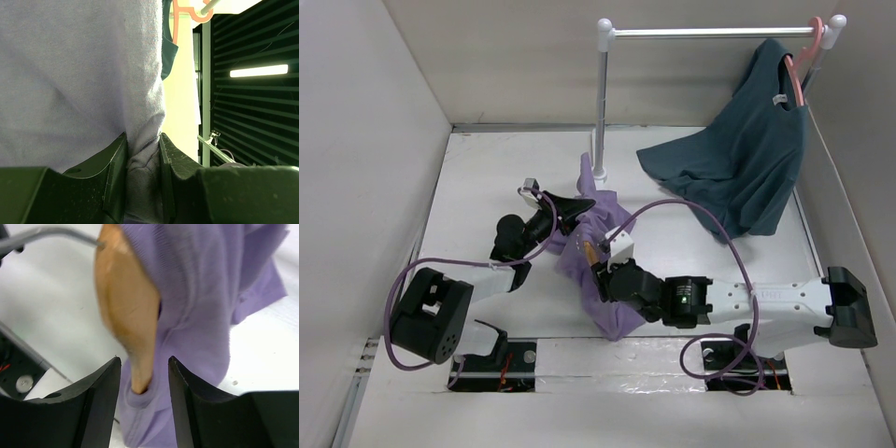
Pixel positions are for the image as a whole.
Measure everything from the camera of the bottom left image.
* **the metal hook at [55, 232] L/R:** left
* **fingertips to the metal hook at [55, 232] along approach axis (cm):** 36.4
